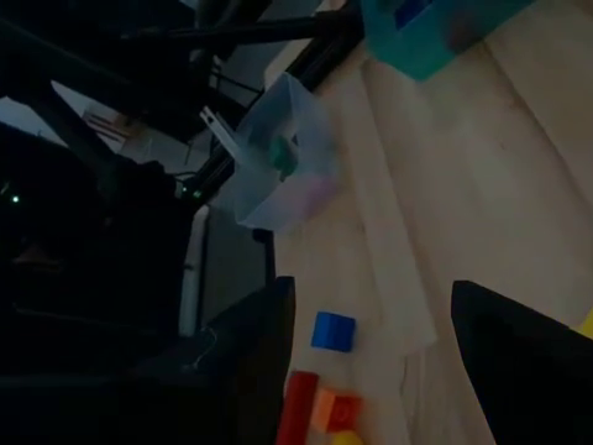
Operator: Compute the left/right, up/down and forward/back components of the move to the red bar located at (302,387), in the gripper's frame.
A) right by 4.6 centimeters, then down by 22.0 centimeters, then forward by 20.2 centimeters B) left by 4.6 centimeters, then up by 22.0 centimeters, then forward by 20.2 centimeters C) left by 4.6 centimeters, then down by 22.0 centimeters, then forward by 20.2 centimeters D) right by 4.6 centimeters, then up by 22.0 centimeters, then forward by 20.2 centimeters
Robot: C
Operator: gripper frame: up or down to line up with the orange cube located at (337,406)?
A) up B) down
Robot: B
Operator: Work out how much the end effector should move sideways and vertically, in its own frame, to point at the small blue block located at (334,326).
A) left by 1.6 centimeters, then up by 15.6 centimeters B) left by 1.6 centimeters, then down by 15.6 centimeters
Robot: B
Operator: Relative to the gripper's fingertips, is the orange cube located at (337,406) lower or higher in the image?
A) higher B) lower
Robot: B
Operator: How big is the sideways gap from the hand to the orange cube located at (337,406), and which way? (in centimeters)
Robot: left by 1.2 centimeters
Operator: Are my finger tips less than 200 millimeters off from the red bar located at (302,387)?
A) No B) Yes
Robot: A
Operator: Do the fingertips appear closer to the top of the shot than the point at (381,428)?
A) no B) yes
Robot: B
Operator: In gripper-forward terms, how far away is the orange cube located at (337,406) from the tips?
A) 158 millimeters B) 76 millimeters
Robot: A
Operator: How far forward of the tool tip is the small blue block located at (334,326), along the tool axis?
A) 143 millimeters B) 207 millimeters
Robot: B
